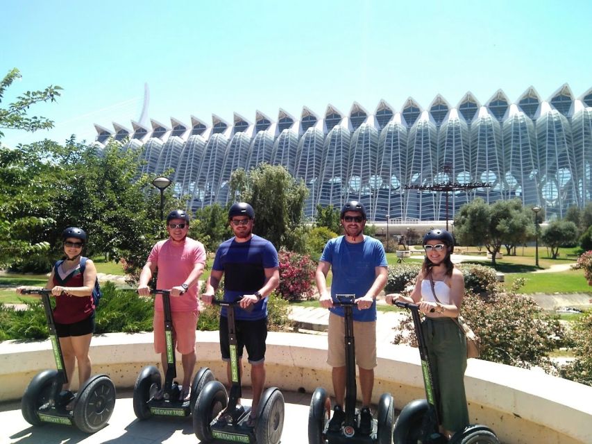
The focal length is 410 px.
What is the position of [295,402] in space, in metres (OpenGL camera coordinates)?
(-0.01, -1.89, -4.28)

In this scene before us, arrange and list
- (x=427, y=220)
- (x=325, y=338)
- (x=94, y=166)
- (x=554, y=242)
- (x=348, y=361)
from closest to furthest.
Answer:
1. (x=348, y=361)
2. (x=325, y=338)
3. (x=94, y=166)
4. (x=554, y=242)
5. (x=427, y=220)

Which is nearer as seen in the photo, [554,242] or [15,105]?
[15,105]

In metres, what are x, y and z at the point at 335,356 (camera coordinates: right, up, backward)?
(0.33, -1.11, -3.36)

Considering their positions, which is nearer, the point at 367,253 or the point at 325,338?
the point at 367,253

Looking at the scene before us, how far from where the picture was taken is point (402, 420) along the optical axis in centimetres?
299

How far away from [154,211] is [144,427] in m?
9.42

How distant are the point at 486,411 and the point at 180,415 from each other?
264 cm

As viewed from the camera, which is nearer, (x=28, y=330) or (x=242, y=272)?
(x=242, y=272)

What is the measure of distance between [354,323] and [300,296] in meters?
11.7

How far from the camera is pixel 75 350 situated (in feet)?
12.3

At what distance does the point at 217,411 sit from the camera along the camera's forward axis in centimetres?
355

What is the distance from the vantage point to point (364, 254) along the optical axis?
339 centimetres

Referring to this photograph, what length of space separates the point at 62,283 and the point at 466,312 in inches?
200

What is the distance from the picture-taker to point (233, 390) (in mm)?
3350

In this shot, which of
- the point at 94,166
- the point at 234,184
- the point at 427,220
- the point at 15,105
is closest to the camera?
the point at 15,105

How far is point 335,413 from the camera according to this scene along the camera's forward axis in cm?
322

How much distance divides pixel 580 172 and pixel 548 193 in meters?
7.41

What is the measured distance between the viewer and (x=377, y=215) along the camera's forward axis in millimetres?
77812

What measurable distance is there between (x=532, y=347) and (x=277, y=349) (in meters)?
3.45

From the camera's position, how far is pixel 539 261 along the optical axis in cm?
3303

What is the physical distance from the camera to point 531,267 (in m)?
28.3

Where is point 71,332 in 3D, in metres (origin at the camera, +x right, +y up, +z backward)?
(-2.04, -1.01, -3.71)
